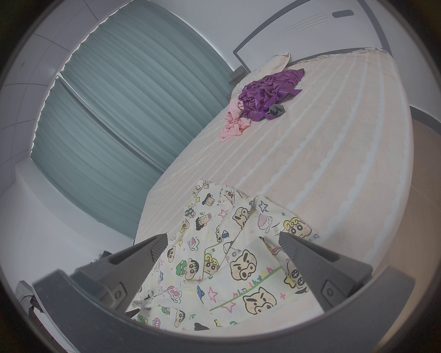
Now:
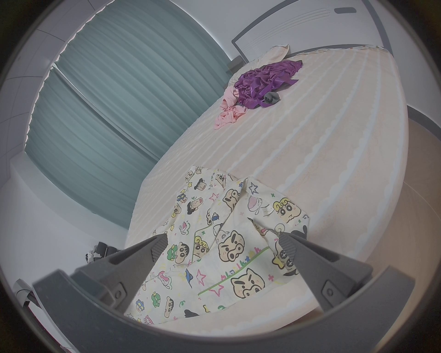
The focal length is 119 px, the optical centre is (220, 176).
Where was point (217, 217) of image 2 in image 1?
[227, 235]
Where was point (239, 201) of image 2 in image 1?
[249, 219]
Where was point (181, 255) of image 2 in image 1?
[191, 271]
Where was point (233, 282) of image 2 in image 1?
[245, 299]
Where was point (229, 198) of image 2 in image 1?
[239, 217]
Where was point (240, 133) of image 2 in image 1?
[247, 147]
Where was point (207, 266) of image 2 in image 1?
[219, 284]
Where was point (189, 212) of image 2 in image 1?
[197, 228]
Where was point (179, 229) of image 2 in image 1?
[188, 244]
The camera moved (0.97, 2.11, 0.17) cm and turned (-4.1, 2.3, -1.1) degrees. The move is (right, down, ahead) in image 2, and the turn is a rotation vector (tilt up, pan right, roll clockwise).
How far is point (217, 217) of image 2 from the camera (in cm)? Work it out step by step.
In image 1: (227, 235)
Lens distortion: small
With the camera's turn undone = (227, 235) rotated by (4.1, -2.3, 1.1) degrees = (221, 225)
Shift in y = 225 − 217 = 8 px, too small to triangulate
Depth by eye ≈ 25.3 cm
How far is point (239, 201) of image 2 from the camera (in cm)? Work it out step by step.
In image 1: (249, 219)
Lens distortion: small
With the camera's turn undone = (249, 219) rotated by (4.1, -2.3, 1.1) degrees = (243, 210)
Shift in y = 210 − 201 = 9 px, too small to triangulate
Depth by eye ≈ 24.4 cm
